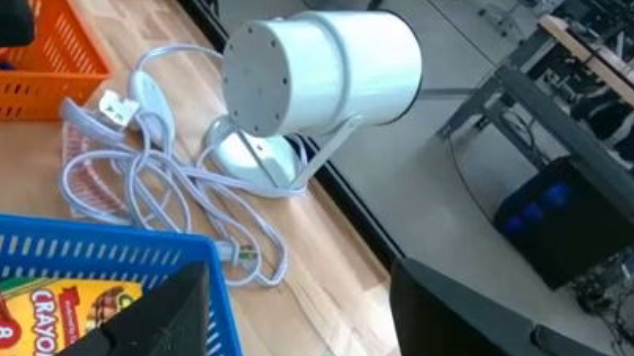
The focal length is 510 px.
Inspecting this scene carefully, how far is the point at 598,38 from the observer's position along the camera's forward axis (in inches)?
108.48

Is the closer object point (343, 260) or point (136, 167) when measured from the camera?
point (136, 167)

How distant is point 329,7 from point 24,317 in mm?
3284

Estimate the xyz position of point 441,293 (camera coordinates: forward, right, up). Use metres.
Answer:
(0.089, 0.021, -0.020)

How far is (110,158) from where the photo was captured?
0.358 metres

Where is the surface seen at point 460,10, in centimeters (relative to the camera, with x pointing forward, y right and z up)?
(503.9, 132.3, 156.4)

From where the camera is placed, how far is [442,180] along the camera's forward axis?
2746 mm

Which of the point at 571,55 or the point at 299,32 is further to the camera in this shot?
the point at 571,55

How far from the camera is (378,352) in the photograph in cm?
43.3

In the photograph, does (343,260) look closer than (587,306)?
Yes

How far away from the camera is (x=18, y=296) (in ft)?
0.824

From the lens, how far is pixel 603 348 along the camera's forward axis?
98.72 inches

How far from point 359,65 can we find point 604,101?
8.952 ft

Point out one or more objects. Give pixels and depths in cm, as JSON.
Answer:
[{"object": "crayon box", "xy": [33, 334], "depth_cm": 24.3}]

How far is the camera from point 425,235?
229.9 centimetres

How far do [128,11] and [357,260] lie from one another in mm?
368

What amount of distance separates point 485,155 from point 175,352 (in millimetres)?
3409

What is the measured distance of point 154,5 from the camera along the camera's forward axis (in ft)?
1.971
